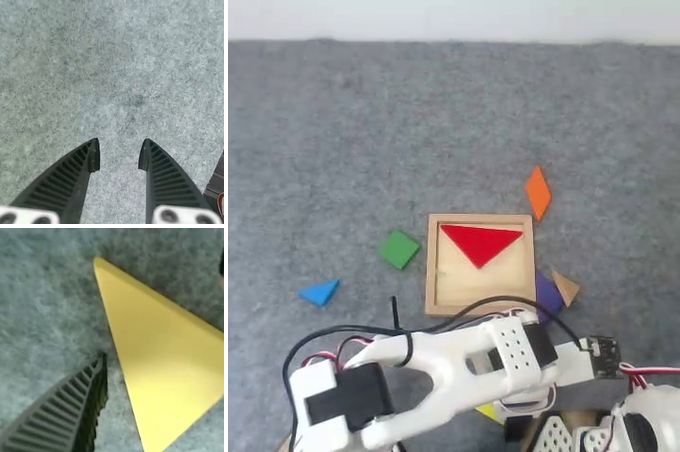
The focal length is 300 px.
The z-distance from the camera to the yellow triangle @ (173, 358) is 114 mm.
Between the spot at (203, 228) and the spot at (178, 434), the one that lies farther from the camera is the spot at (178, 434).
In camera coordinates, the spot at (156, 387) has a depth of 122 mm.
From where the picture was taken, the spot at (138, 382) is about 122 mm away.
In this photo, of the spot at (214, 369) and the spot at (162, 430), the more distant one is the spot at (162, 430).
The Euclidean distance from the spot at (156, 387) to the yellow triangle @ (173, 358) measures 15 mm.
